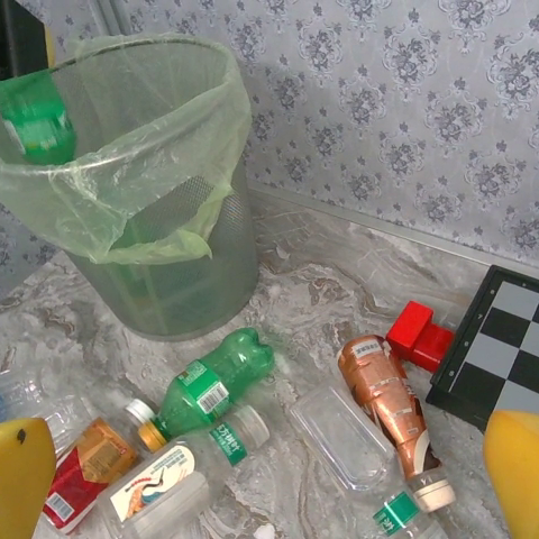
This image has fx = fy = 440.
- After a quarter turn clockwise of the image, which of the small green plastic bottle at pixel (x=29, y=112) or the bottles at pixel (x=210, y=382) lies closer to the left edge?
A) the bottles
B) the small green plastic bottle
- A)
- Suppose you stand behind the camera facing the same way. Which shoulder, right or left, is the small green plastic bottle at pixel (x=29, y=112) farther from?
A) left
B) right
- B)
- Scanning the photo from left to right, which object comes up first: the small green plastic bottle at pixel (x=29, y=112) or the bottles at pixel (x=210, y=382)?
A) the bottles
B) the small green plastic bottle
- B)
